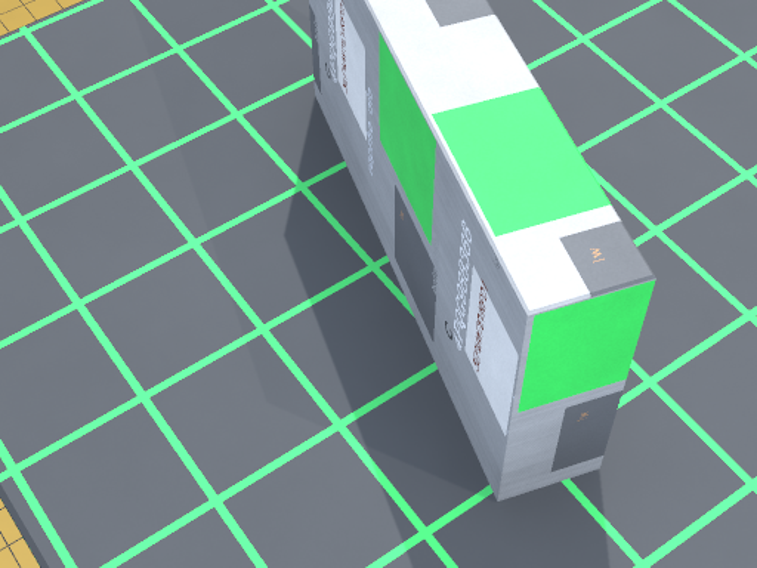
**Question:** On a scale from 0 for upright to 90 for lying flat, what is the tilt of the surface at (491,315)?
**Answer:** 0 degrees

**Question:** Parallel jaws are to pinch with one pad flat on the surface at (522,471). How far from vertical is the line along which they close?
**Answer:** 90 degrees

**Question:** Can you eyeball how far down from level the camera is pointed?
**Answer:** 53 degrees

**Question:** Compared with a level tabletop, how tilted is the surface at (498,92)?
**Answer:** 0 degrees

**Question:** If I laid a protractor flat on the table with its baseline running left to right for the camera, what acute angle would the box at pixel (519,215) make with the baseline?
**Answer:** 71 degrees

